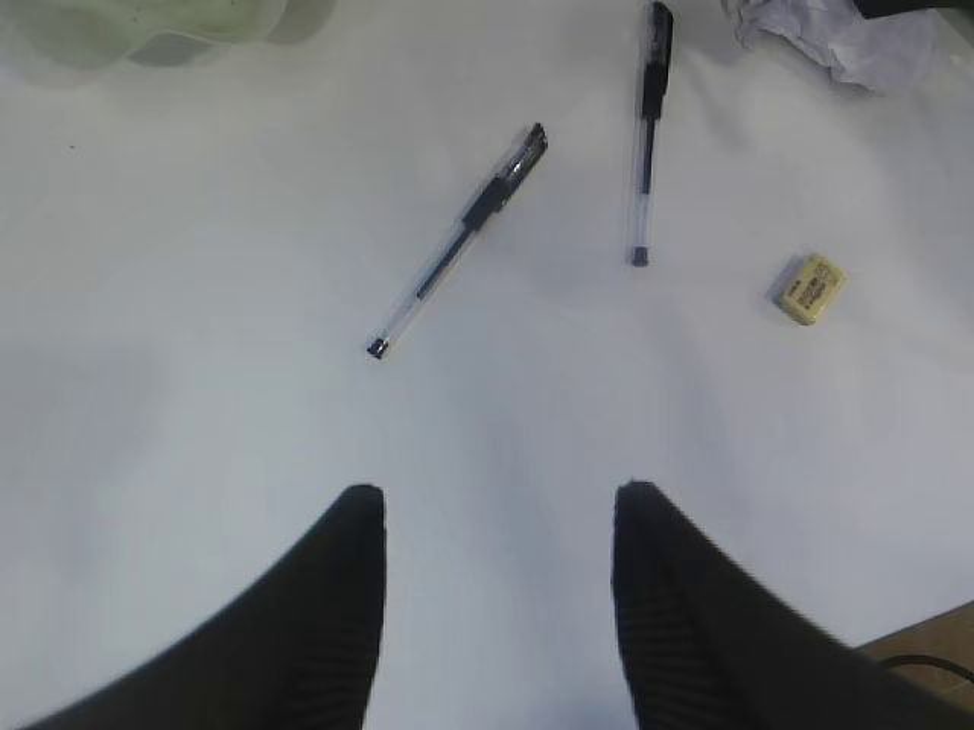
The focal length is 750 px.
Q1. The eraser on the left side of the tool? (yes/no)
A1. No

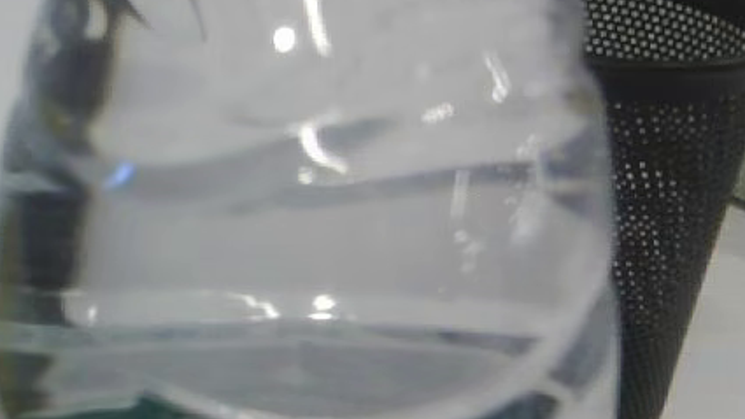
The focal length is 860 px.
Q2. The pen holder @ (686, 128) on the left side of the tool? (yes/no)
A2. No

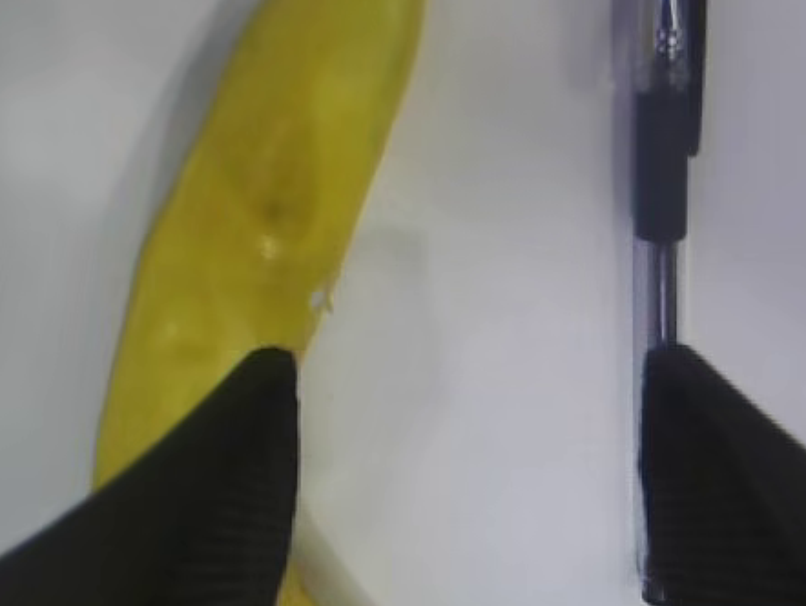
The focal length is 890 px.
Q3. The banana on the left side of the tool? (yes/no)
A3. Yes

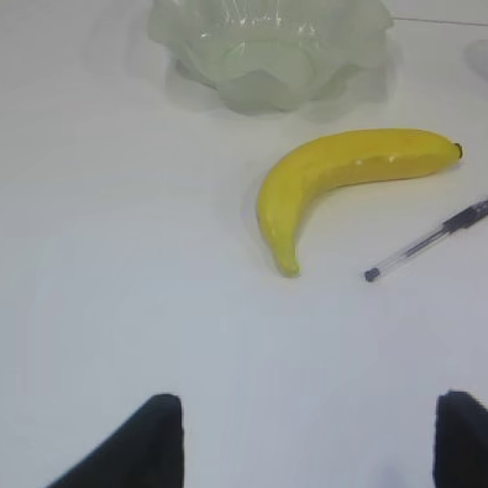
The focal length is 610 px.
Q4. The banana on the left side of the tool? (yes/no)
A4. No

